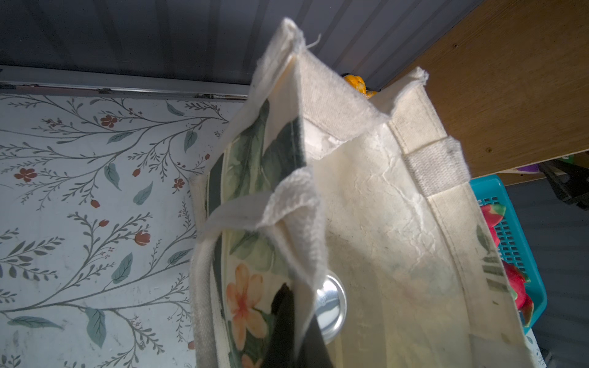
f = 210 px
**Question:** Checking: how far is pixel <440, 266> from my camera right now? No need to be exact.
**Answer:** Approximately 19 cm

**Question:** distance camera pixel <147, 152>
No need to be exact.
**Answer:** Approximately 27 cm

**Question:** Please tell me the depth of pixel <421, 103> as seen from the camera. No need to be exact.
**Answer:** Approximately 16 cm

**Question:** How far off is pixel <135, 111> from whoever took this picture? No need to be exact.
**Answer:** Approximately 28 cm

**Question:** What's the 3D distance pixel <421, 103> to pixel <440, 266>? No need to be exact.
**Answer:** Approximately 14 cm

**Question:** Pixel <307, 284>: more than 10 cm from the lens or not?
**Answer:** No

